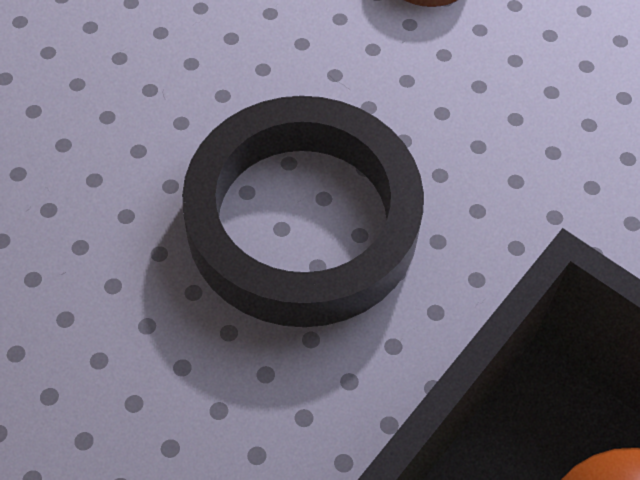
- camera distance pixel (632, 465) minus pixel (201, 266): -92 mm
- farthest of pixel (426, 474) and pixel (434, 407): pixel (426, 474)
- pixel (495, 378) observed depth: 445 mm
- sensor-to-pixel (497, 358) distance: 408 mm
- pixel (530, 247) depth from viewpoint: 503 mm
